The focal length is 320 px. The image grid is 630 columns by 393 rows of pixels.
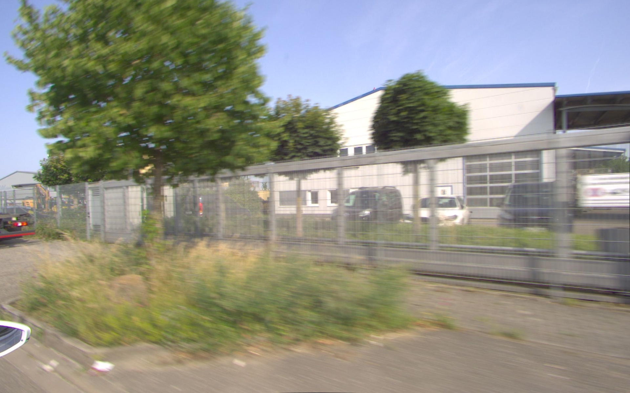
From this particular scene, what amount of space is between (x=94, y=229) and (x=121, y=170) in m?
9.32

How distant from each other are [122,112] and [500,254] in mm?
5444

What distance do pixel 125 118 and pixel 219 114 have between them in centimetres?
103

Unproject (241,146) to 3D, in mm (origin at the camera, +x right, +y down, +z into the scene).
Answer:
(-988, -710, 4274)

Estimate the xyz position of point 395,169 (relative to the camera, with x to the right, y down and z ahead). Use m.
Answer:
(1.44, -0.58, 5.80)

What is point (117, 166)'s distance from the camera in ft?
12.2

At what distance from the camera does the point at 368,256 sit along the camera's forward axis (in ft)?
19.6

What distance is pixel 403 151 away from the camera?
18.5 ft

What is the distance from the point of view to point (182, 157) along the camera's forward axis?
14.9 ft

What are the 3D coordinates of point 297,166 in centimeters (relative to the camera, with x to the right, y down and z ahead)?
(-38, -73, 679)

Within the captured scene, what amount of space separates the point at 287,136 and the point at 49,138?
5038 mm

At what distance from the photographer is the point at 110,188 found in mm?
11144

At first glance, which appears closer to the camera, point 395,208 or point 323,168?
point 395,208

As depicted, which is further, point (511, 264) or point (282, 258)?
point (282, 258)

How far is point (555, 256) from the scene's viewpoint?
4.57 metres

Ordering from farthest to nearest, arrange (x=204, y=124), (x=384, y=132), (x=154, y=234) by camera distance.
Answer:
(x=384, y=132) → (x=154, y=234) → (x=204, y=124)

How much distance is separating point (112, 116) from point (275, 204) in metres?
4.06

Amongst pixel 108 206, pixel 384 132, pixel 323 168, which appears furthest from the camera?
pixel 108 206

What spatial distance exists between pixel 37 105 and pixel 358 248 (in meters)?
4.96

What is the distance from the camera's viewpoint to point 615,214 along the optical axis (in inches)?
164

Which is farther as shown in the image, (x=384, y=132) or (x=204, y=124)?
(x=384, y=132)

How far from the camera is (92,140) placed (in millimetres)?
3646

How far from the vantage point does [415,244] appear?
21.0 feet
